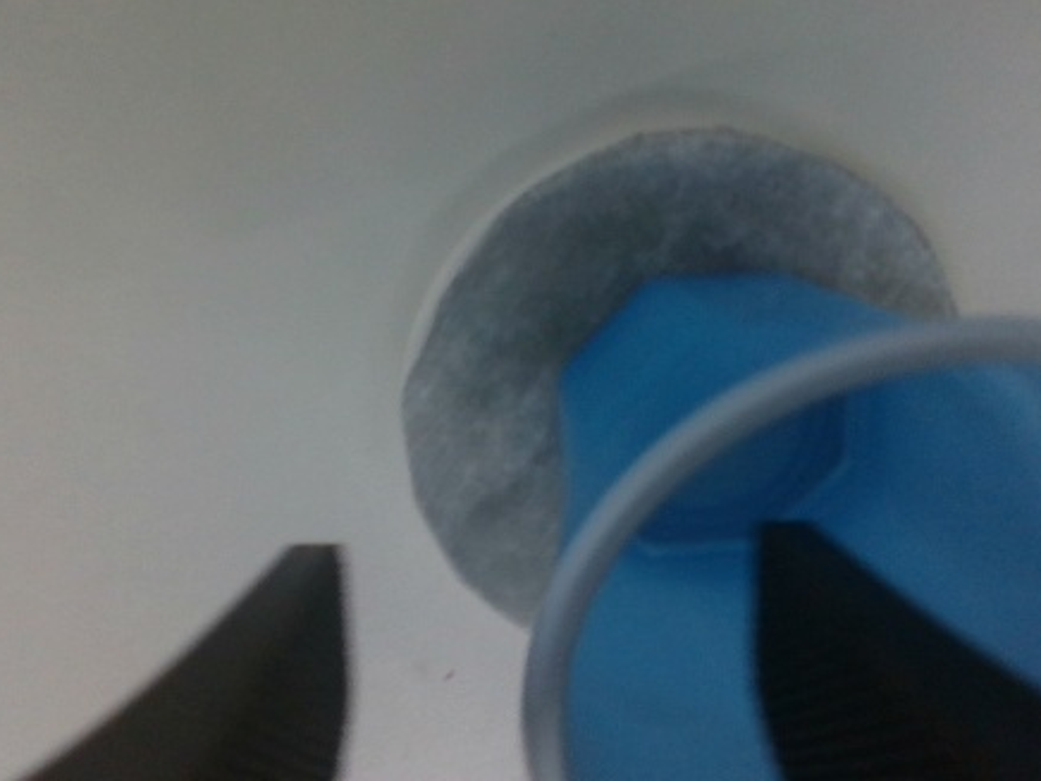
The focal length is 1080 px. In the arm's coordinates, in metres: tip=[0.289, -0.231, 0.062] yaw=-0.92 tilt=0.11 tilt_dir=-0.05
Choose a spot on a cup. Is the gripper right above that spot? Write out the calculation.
Cup: at (934, 521)
Where the gripper would land: (514, 455)
Error right in the picture: about 0.069 m
Error up in the picture: about -0.019 m
Picture right, in the arm's axes = (cos(yaw), sin(yaw)) = (cos(-0.92), sin(-0.92)) = (0.606, -0.796)
Picture up, in the arm's axes = (-sin(yaw), cos(yaw)) = (0.796, 0.606)
Move = error right * picture right + error up * picture up = 0.069 * (0.606, -0.796) + (-0.019) * (0.796, 0.606) = (0.027, -0.066) m
Goal = tip + move = (0.289, -0.231) + (0.027, -0.066) = (0.316, -0.297) m
Length of the move = sqrt(0.027^2 + (-0.066)^2) = 0.071 m
Lined up (within 0.02 m)? 0.071 >= 0.02, so no
